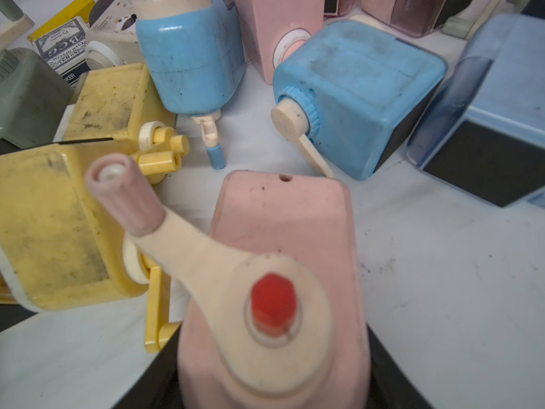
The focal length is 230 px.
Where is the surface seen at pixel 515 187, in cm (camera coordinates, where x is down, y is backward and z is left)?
(-0.8, -12.3, -12.6)

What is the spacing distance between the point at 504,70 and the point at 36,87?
282mm

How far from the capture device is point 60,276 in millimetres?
110

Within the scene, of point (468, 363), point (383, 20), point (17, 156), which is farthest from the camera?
point (383, 20)

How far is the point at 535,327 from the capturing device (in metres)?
0.119

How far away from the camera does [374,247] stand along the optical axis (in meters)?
0.141

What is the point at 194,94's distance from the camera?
0.152 m

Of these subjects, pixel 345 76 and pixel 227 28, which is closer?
pixel 345 76

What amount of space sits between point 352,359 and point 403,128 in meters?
0.112

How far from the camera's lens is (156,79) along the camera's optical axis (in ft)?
0.491

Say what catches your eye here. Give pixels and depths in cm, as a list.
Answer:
- grubby yellow sharpener [51, 226]: 10.2 cm

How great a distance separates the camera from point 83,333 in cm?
14.1

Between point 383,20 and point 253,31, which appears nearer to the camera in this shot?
point 253,31

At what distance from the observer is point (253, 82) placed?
0.666 feet

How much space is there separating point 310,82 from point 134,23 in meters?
0.172

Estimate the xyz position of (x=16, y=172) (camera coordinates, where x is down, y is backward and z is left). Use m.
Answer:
(-0.013, -0.096, 0.113)

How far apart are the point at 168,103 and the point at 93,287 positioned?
117 mm

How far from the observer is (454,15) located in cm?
19.2
